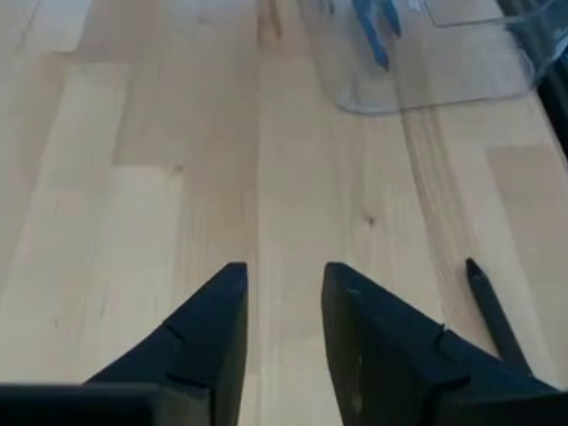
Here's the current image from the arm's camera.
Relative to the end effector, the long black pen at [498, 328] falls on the right.
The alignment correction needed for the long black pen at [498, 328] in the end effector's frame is 4.6 inches to the right and 3.5 inches down.
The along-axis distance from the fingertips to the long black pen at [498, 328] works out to 4.6 inches.
